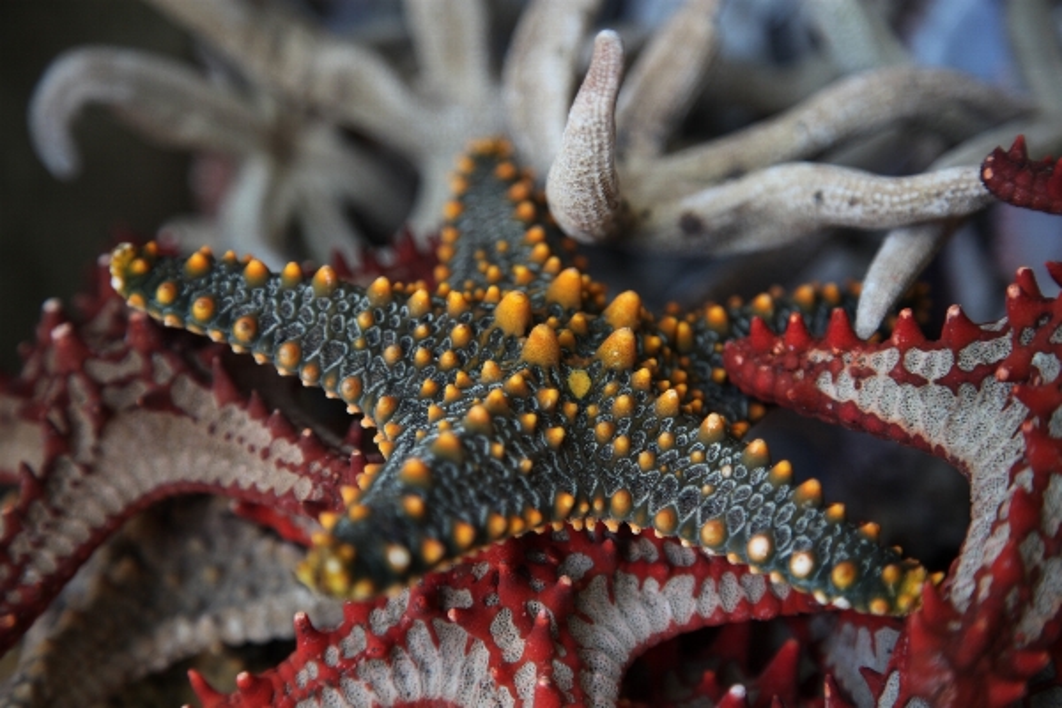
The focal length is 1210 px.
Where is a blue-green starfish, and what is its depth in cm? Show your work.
Pixel: (523, 402)
Edges: (112, 261), (919, 572)
Size in the image = sqrt((919 - 112)^2 + (572 - 261)^2) = 865 px
Physical size ≈ 12.5 cm
Distance from the camera = focal length * physical size / size in the image = 1210 * 12.5 / 865 = 17.5 cm
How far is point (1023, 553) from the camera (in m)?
0.15
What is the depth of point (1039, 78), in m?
0.24
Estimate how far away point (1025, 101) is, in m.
0.23
